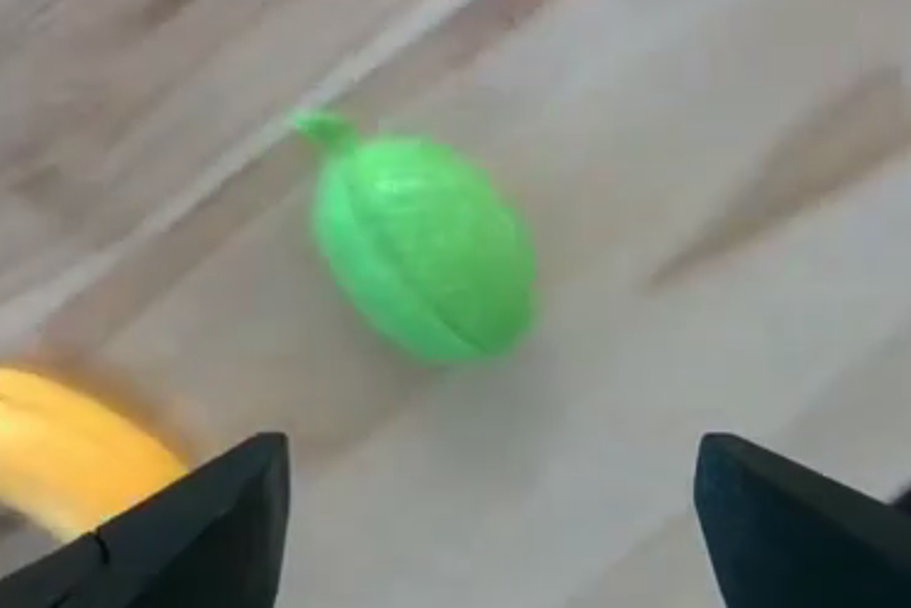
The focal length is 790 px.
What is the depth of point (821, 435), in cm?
27.8
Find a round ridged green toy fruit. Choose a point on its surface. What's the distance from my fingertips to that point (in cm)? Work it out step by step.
Where the fingertips would meet: at (511, 475), depth ≈ 11.0 cm
Round ridged green toy fruit: at (423, 240), depth ≈ 20.8 cm
Forward = object depth − fingertip depth = 20.8 − 11.0 = 9.8 cm
Right of the fingertips ≈ -1.4 cm
Down from the fingertips ≈ -4.4 cm
Total distance = √(forward² + right² + down²) = √(9.8² + (-1.4)² + (-4.4)²) = 10.8 cm
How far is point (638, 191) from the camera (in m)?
0.251
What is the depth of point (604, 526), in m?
0.269
